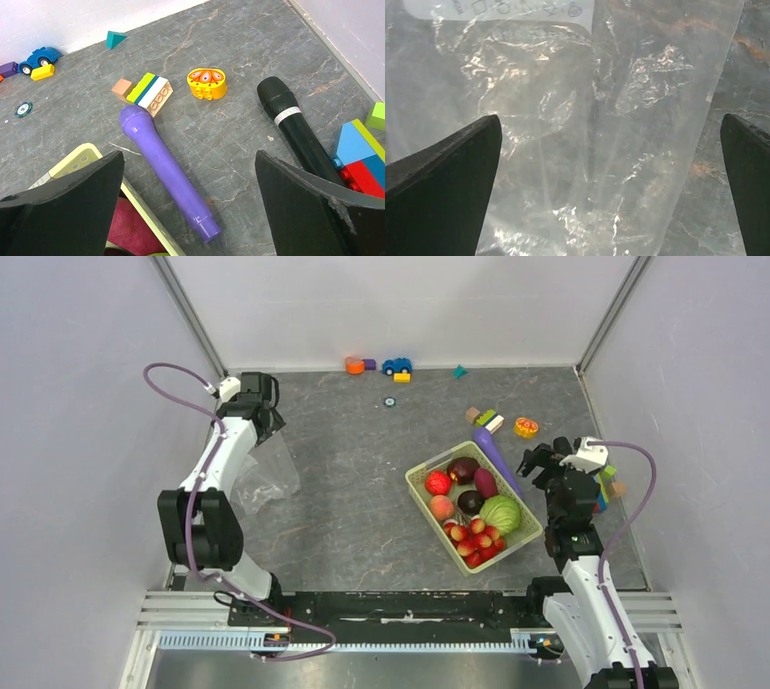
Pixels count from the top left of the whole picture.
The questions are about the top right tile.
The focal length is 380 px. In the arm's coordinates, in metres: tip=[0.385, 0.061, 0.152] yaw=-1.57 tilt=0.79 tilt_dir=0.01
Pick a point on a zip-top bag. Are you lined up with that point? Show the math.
Zip-top bag: at (570, 59)
Going straight down, the gripper lands at: (613, 86)
Error right in the picture ≈ -0.032 m
Error up in the picture ≈ 0.020 m
Picture right, in the arm's axes = (cos(yaw), sin(yaw)) = (cos(-1.57), sin(-1.57)) = (0.001, -1.000)
Picture up, in the arm's axes = (-sin(yaw), cos(yaw)) = (1.000, 0.001)
Move = error right × picture right + error up × picture up = -0.032 × (0.001, -1.000) + 0.020 × (1.000, 0.001) = (0.020, 0.032) m
Goal = tip + move = (0.385, 0.061) + (0.020, 0.032) = (0.405, 0.093) m
Distance to move = √(0.020² + 0.032²) = 0.038 m
Lined up (within 0.02 m)? 0.038 ≥ 0.02, so no
